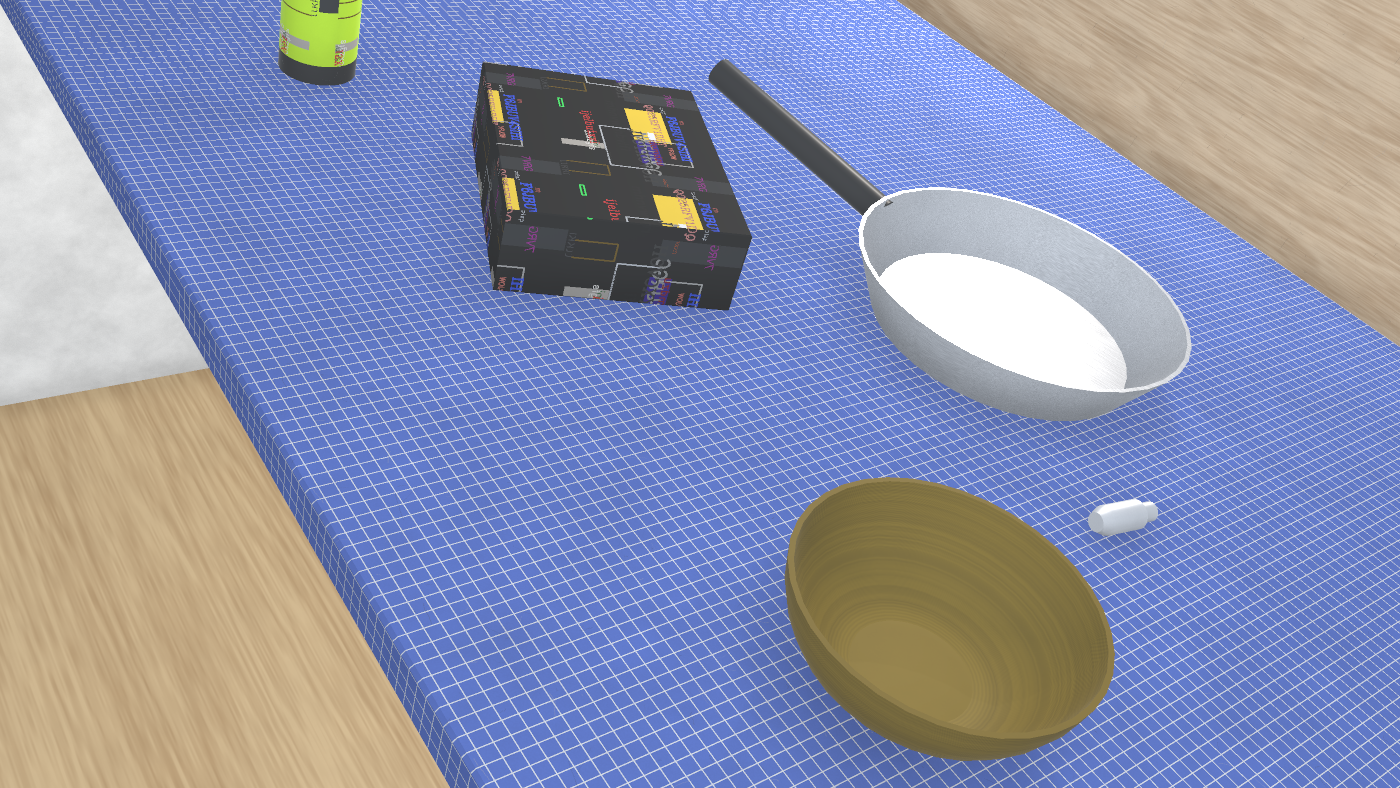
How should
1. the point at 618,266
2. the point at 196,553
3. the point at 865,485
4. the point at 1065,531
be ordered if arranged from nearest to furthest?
1. the point at 865,485
2. the point at 1065,531
3. the point at 618,266
4. the point at 196,553

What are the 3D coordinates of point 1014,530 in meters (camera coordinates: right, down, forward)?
(0.160, 0.070, 0.653)

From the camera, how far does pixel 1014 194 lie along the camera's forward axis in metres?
1.096

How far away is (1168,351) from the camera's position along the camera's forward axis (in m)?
0.882

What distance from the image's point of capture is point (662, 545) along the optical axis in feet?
2.160

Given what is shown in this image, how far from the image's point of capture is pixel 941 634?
25.69 inches

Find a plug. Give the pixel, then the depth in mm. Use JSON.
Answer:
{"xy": [1122, 516], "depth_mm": 748}

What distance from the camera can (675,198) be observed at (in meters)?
0.821

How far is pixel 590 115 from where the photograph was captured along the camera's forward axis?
0.881 metres

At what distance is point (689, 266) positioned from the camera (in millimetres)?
813

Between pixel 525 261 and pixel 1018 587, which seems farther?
pixel 525 261

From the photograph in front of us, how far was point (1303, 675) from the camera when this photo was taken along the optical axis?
0.705m

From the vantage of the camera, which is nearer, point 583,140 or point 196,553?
point 583,140

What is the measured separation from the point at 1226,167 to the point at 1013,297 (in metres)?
0.335

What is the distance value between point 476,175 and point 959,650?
0.475m

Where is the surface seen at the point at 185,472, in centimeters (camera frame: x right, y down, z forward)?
(-58.9, 9.0, 146.7)

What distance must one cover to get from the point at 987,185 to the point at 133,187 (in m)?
0.672

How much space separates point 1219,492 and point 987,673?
27.7 cm

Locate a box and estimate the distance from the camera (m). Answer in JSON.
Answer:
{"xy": [603, 191], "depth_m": 0.805}
